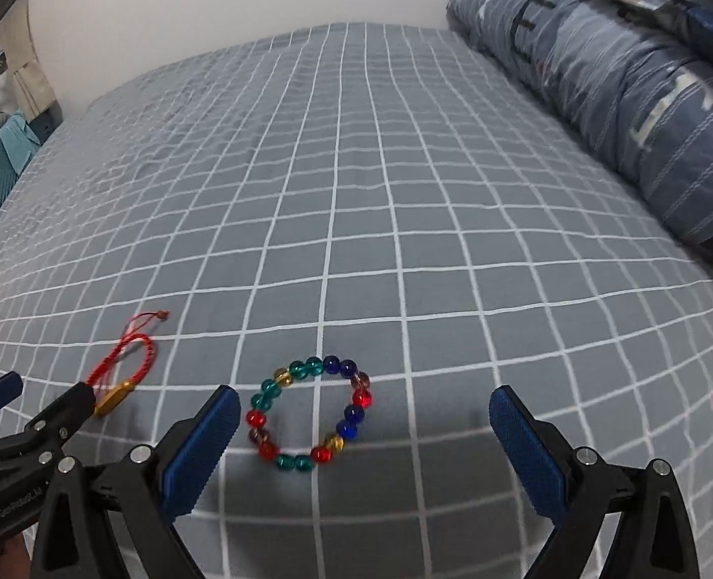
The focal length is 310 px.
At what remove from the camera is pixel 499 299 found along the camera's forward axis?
0.613 feet

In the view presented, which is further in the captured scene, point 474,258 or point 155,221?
point 155,221

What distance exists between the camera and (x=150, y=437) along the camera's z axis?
0.139m

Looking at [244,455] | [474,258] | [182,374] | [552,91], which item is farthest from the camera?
[552,91]

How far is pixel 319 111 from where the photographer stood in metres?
0.401

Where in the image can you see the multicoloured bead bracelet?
(310, 414)

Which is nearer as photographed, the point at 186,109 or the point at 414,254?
the point at 414,254

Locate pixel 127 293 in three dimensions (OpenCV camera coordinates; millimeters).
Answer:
(-194, 1, 211)

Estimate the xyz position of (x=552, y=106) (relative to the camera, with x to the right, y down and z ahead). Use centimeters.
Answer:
(34.8, -33.9, 40.6)

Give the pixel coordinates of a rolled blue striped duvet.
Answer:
[627,92]

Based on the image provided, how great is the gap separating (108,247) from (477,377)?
36.1cm

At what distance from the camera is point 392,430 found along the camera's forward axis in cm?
14.3

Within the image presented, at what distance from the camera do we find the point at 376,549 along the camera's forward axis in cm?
10.5

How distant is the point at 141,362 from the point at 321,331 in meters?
0.129

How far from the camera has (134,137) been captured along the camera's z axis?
454mm

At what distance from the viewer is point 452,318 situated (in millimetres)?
182

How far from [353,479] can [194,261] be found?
0.649 feet

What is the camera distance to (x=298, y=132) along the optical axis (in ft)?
1.191
